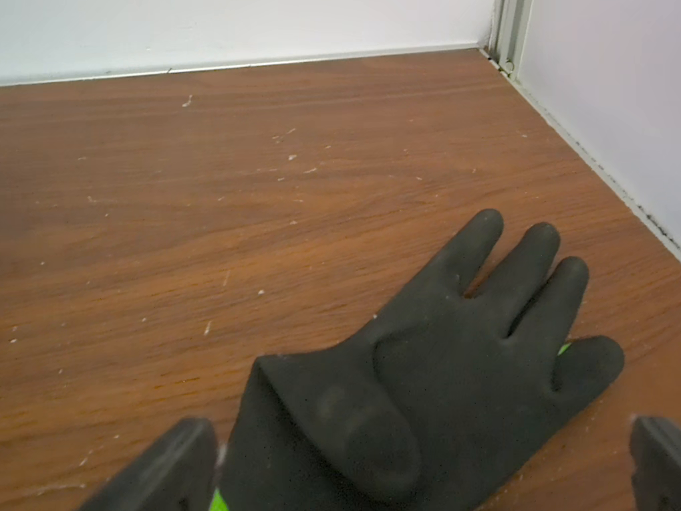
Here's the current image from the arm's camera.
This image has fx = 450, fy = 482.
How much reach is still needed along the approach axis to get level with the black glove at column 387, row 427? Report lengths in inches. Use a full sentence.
To be level with the black glove at column 387, row 427, the gripper must still advance 2.1in.
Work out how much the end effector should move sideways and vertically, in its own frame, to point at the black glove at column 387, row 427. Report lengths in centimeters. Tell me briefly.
Go 1.3cm to the left and 6.4cm down.
